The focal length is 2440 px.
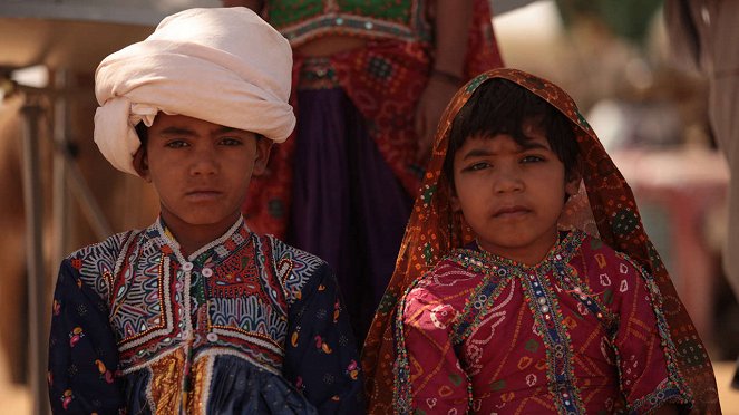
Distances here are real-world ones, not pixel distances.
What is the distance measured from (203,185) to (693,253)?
15500 mm

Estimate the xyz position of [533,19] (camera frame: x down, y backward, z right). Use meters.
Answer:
(-2.51, -32.59, 2.19)

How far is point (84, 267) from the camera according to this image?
5.85 metres

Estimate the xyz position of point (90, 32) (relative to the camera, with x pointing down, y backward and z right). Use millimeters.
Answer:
(-610, -8538, -975)

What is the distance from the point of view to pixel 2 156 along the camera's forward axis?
12440 mm

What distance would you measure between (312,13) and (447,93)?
462 millimetres

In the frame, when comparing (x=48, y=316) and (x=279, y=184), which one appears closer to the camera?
(x=279, y=184)

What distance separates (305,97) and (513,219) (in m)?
1.45

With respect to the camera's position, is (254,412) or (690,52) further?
(690,52)

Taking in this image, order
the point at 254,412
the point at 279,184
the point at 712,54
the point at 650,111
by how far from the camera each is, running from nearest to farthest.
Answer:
the point at 254,412
the point at 279,184
the point at 712,54
the point at 650,111

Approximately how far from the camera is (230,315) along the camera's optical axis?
578 cm

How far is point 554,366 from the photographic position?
5.83 m

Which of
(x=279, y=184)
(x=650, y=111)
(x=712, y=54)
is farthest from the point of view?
(x=650, y=111)

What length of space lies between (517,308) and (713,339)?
1519cm

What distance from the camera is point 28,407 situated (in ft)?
42.7

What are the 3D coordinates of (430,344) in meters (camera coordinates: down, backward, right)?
(0.32, -5.80, 0.15)

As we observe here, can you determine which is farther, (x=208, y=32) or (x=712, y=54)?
(x=712, y=54)

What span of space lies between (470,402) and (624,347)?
15.4 inches

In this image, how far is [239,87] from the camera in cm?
587

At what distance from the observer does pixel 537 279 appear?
5987mm

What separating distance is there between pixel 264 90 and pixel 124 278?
0.59m

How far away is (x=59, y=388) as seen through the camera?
18.4 feet

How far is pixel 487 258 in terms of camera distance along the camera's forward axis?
6.11m
